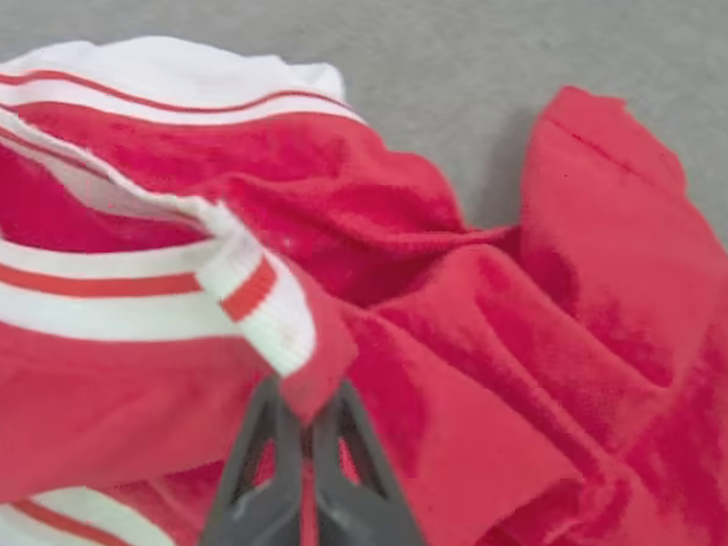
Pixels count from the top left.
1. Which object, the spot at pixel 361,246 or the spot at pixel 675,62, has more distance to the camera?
the spot at pixel 675,62
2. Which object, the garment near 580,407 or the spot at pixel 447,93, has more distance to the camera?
the spot at pixel 447,93
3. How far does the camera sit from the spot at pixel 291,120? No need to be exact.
about 21 centimeters
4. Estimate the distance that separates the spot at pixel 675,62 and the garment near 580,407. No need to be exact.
about 21 centimeters
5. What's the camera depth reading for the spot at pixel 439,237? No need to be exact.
about 22 centimeters
